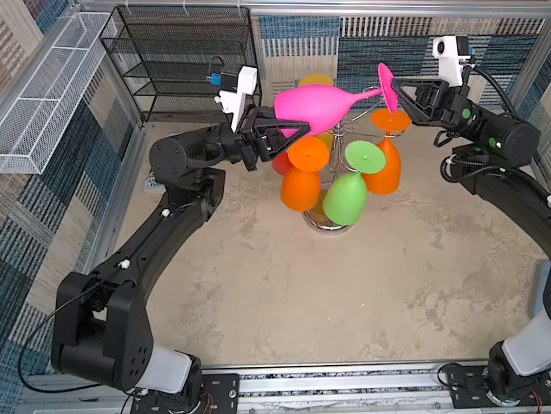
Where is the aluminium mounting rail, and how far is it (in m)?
(283, 405), 0.741 m
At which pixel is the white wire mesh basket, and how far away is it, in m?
(23, 142), 0.713 m
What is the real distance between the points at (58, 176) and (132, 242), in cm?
51.1
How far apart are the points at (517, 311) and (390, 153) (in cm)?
45.4
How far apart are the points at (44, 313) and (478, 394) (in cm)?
89.5
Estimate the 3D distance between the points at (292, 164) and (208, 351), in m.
0.447
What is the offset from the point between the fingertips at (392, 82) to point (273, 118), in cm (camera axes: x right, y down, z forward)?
-18.0, 5.5, -0.8
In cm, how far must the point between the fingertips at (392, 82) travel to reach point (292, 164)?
22.0
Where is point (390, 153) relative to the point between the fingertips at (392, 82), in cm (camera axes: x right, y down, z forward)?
3.9, 11.0, 20.1
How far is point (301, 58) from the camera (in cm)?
113.1
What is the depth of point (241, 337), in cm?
81.8
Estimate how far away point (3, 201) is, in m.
0.723
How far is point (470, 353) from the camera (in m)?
0.798
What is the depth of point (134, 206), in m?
1.032
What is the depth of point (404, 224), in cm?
99.1
